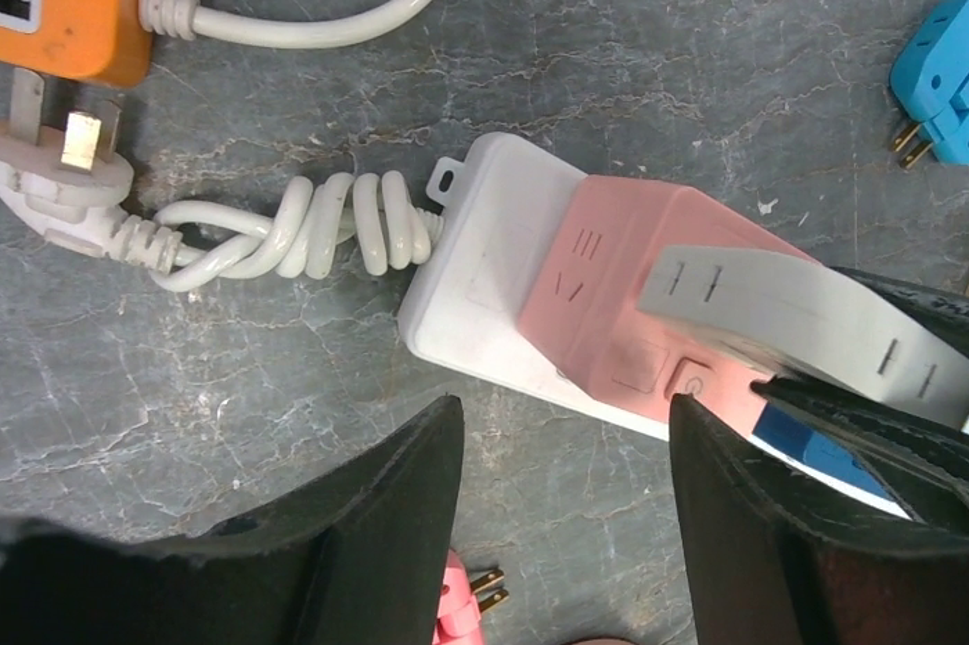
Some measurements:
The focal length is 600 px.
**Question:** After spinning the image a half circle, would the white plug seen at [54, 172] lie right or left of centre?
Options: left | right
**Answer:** right

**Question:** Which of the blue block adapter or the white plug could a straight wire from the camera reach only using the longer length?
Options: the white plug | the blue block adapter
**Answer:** the blue block adapter

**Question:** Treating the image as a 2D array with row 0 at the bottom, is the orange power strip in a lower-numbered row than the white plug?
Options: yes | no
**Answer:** no

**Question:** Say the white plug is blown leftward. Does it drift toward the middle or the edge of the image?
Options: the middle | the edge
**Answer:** the edge

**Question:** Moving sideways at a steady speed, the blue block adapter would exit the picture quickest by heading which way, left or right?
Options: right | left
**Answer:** right

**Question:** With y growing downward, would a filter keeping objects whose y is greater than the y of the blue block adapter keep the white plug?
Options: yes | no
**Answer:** yes

